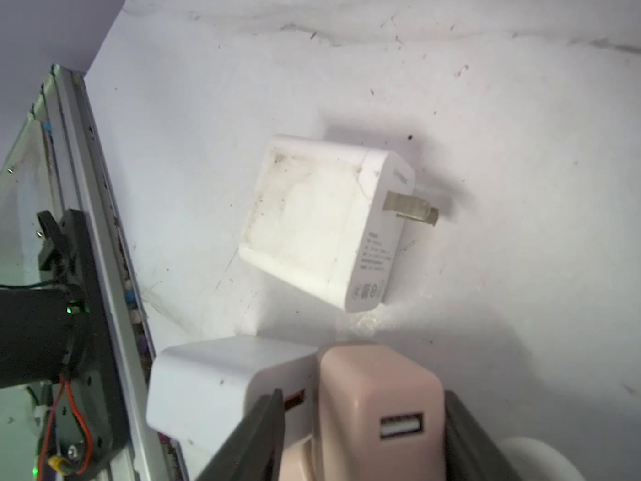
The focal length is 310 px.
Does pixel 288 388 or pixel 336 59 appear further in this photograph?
pixel 336 59

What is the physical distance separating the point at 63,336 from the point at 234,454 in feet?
0.753

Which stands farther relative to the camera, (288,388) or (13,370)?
(13,370)

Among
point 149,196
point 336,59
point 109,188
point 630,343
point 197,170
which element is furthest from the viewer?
point 109,188

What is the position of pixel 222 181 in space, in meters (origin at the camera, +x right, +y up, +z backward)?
(-0.059, 0.034, -0.197)

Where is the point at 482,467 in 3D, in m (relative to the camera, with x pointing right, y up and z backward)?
(0.035, -0.045, -0.063)

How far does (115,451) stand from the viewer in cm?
21.7

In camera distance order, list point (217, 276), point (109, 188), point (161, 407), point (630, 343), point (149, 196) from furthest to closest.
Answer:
point (109, 188)
point (149, 196)
point (217, 276)
point (161, 407)
point (630, 343)

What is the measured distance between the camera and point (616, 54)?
0.287ft

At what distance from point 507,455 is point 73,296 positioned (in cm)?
29.0

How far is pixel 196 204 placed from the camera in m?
0.209

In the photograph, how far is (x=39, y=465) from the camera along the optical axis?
9.43 inches

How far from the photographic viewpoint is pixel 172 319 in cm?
20.8

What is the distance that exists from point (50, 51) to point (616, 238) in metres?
0.549

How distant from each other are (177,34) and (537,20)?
0.255 meters

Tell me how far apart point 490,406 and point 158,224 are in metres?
0.225

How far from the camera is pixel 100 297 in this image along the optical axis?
0.258 m

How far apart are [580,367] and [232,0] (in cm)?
26.8

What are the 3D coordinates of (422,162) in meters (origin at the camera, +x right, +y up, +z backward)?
(0.042, 0.030, -0.122)

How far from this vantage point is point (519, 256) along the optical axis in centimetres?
9.8

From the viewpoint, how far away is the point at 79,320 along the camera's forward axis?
0.246m

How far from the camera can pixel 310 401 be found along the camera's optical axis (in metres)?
0.117

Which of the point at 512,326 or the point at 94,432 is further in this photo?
the point at 94,432
